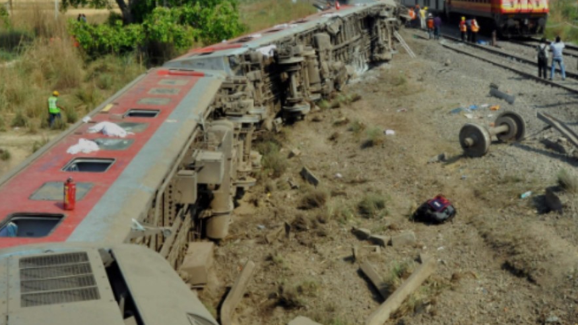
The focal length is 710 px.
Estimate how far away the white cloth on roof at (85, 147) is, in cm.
764.5
